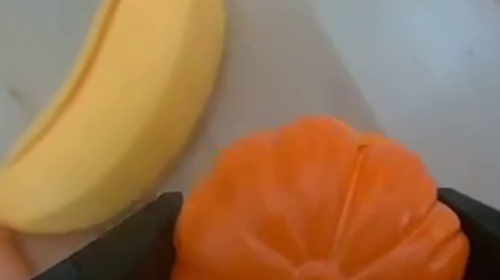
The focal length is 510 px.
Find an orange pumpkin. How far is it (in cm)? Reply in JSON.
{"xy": [325, 246], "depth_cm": 8.5}
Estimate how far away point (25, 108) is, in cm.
16.1
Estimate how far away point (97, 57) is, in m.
0.124
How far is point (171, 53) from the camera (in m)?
0.121
